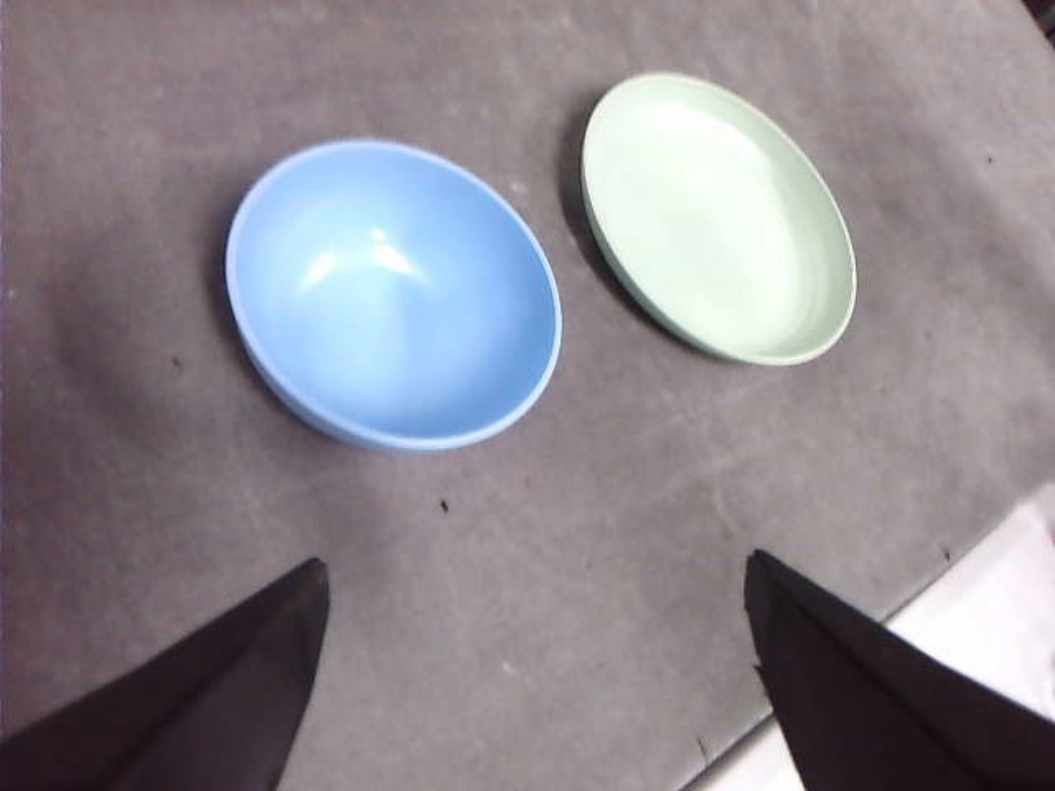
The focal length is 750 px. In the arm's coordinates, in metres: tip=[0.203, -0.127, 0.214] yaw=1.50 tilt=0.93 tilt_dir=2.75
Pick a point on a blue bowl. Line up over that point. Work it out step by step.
Blue bowl: pixel (393, 290)
Going straight down, the gripper lands at: (341, 712)
Error right in the image ≈ -0.003 m
Error up in the image ≈ 0.180 m
Image right, in the arm's axes = (cos(yaw), sin(yaw)) = (cos(1.50), sin(1.50)) = (0.071, 0.997)
Image up, in the arm's axes = (-sin(yaw), cos(yaw)) = (-0.997, 0.071)
Move = error right · image right + error up · image up = -0.003 · (0.071, 0.997) + 0.180 · (-0.997, 0.071) = (-0.180, 0.010) m
Goal = tip + move = (0.203, -0.127) + (-0.180, 0.010) = (0.023, -0.117) m
Distance to move = √((-0.180)² + 0.010²) = 0.180 m
Lined up already (within 0.02 m)? 0.180 ≥ 0.02, so no
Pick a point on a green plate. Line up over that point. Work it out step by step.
Green plate: pixel (717, 213)
Going straight down, the gripper lands at: (341, 712)
Error right in the image ≈ 0.201 m
Error up in the image ≈ 0.307 m
Image right, in the arm's axes = (cos(yaw), sin(yaw)) = (cos(1.50), sin(1.50)) = (0.071, 0.997)
Image up, in the arm's axes = (-sin(yaw), cos(yaw)) = (-0.997, 0.071)
Move = error right · image right + error up · image up = 0.201 · (0.071, 0.997) + 0.307 · (-0.997, 0.071) = (-0.292, 0.222) m
Goal = tip + move = (0.203, -0.127) + (-0.292, 0.222) = (-0.089, 0.095) m
Distance to move = √((-0.292)² + 0.222²) = 0.367 m
Lined up already (within 0.02 m)? 0.367 ≥ 0.02, so no
